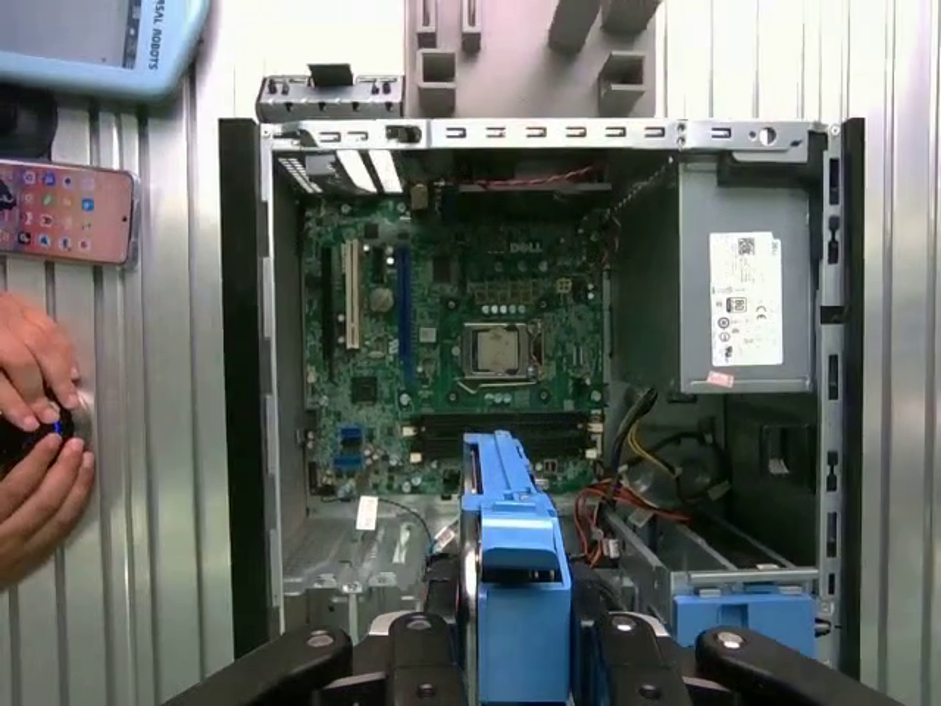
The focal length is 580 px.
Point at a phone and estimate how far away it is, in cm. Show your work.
Pixel: (66, 211)
Endpoints: (63, 259), (69, 165)
Size in the image = √((69 - 63)² + (259 - 165)²) = 94 px
True size ≈ 7.5 cm
Distance = focal length · true size / size in the image = 580 · 7.5 / 94 = 46.3 cm
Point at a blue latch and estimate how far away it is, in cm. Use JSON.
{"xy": [741, 609], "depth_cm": 33.4}
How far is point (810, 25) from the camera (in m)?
0.494
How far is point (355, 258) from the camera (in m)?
0.455
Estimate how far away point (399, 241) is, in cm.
46.7
